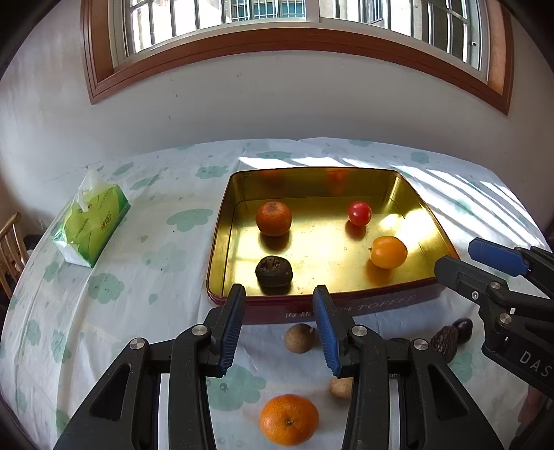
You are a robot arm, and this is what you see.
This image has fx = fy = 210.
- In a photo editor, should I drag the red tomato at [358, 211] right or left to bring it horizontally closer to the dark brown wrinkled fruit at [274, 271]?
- Left
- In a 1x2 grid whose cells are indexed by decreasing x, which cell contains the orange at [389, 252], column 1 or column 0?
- Column 0
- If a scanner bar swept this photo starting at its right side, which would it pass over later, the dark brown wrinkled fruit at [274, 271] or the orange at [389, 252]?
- The dark brown wrinkled fruit
